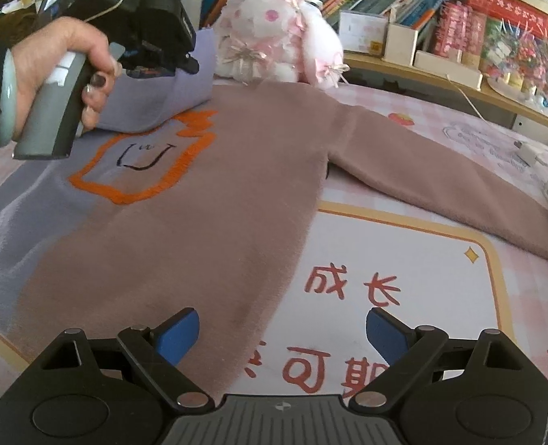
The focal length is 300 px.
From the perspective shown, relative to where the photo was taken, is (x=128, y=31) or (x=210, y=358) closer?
(x=210, y=358)

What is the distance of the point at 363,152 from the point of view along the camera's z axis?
0.287m

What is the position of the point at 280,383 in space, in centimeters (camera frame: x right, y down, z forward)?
(0.3, 8.5, 14.5)

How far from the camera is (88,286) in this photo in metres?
0.175

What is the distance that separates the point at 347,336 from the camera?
0.163 metres

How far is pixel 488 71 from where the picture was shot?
1.259 feet

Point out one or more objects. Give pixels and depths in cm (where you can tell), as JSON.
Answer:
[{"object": "pink checked cloth", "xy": [542, 294]}, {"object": "lilac sleeve", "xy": [157, 95]}, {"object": "dusty pink sleeve", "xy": [453, 189], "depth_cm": 24.8}, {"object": "pale green bangle", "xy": [8, 99]}, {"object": "small drawn smile", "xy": [145, 164], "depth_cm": 27.4}]

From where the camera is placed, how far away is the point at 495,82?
38.9cm

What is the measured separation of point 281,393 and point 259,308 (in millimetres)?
50

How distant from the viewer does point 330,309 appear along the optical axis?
0.176m

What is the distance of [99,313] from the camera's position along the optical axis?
6.35 inches

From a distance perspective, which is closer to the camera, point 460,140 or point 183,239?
point 183,239

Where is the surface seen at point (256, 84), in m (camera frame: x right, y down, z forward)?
(-0.026, -0.202, 0.409)

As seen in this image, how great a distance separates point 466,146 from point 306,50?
0.253 meters

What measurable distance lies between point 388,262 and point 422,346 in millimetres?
133

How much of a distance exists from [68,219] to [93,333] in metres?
0.122

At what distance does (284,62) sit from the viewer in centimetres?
39.8

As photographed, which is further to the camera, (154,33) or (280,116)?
(280,116)
